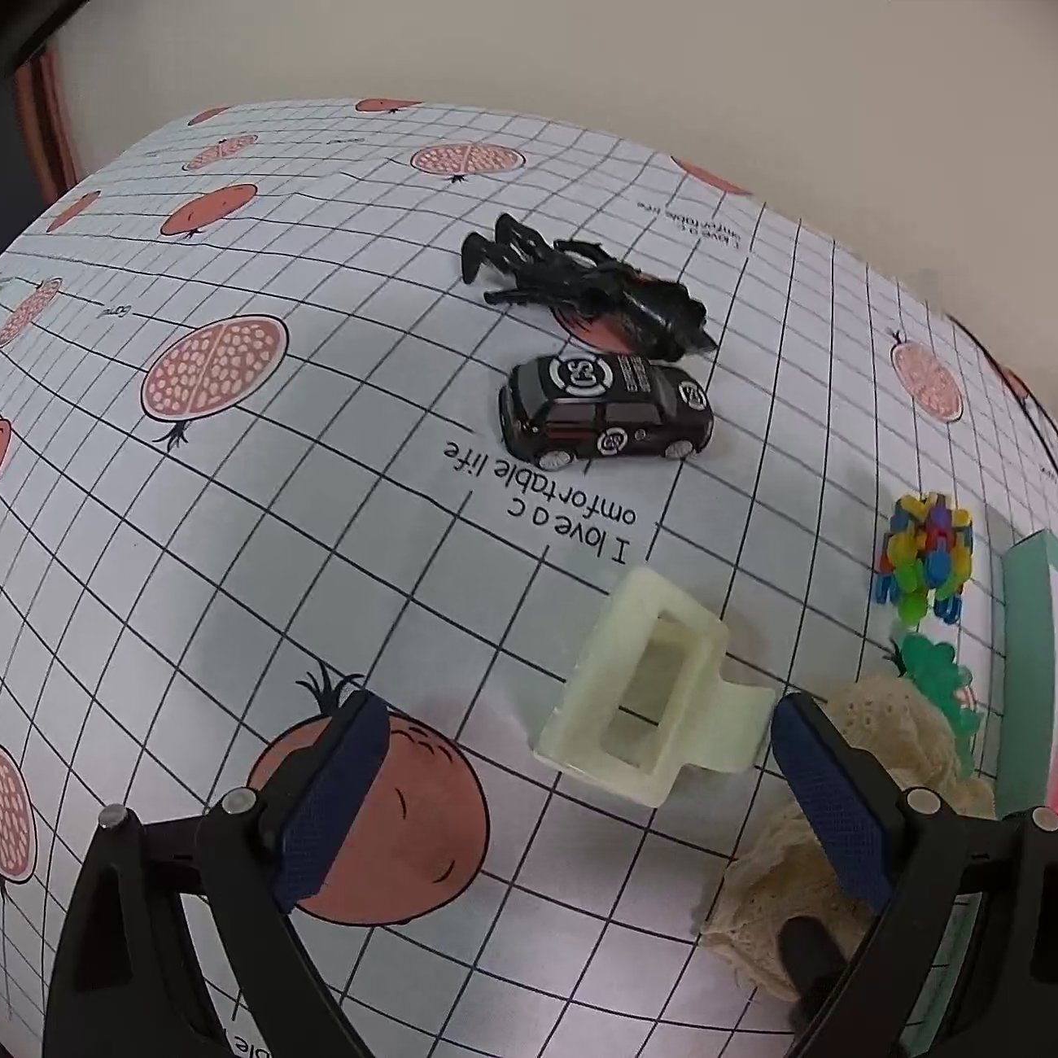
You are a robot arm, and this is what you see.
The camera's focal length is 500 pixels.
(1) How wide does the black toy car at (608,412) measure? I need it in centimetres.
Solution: Approx. 3.4cm
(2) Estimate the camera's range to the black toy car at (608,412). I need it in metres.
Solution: Approx. 0.146m
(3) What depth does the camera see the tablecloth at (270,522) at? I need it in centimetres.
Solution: Approx. 13.8cm
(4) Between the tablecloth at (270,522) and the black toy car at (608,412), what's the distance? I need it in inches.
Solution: Approx. 4.4in
